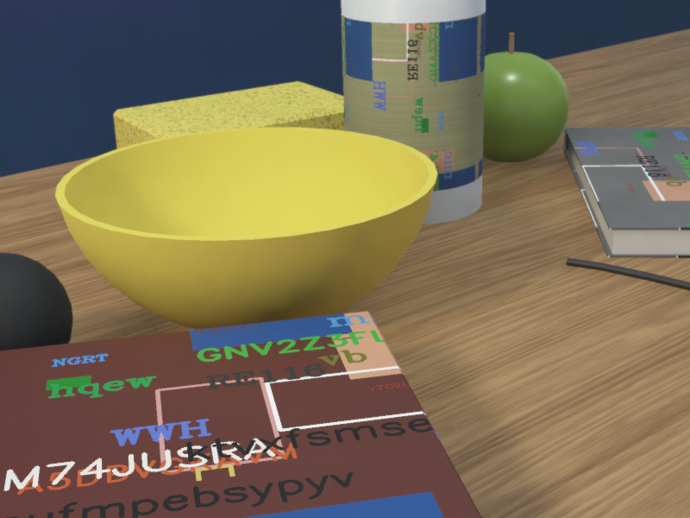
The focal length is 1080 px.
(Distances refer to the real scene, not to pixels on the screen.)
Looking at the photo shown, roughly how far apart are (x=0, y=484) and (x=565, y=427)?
15.6cm

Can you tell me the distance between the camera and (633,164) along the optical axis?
50.7 centimetres

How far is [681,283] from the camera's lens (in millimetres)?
400

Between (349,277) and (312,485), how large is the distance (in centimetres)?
11.3

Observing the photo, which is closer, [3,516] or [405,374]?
[3,516]

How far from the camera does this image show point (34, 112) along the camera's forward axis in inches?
31.07

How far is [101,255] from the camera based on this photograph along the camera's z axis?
1.134ft

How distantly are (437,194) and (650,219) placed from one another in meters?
0.09

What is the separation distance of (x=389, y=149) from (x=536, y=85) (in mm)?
141

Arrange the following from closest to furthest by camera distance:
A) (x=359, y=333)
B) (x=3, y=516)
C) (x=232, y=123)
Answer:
(x=3, y=516) < (x=359, y=333) < (x=232, y=123)

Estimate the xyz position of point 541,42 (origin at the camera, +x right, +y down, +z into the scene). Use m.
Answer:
(0.202, -0.223, 1.117)

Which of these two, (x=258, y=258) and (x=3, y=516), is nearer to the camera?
(x=3, y=516)

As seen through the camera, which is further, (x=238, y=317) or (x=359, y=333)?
(x=238, y=317)

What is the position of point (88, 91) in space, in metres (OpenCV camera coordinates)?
(-0.192, -0.126, 0.812)

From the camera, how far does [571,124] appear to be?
2.059 ft

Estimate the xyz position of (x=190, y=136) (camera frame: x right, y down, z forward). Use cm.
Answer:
(-6.2, -4.9, 43.7)

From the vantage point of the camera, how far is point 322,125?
0.54 metres

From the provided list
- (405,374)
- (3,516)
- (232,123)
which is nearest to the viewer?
(3,516)

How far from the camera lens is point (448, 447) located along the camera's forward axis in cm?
30.3

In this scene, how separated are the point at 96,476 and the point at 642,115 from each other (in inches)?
18.86

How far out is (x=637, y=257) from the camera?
16.98 inches

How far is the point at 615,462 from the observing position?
0.29 m

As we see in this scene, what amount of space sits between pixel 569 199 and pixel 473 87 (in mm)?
76
